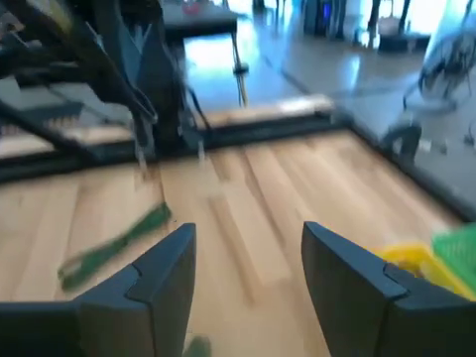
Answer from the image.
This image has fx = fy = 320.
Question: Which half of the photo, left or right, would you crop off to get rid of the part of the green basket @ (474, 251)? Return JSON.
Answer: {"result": "right"}

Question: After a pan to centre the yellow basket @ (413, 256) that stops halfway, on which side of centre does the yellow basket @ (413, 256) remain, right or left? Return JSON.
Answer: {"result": "right"}

